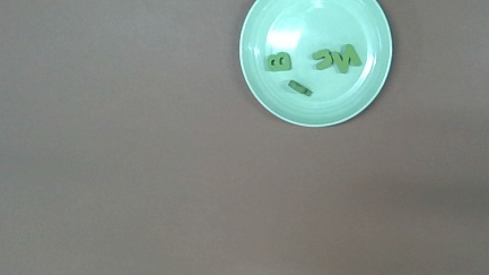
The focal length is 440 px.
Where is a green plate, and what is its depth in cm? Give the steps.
Position in the image: (312, 11)
Edge pixels: (241, 49), (391, 49)
Span in pixels = 391 - 241 = 150 px
Real span ~ 19.7 cm
Distance from the camera = focal length * real span / span in pixels = 440 * 19.7 / 150 = 57.8 cm
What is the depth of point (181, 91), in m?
0.616
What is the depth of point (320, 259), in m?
0.650
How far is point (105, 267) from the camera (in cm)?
67.1
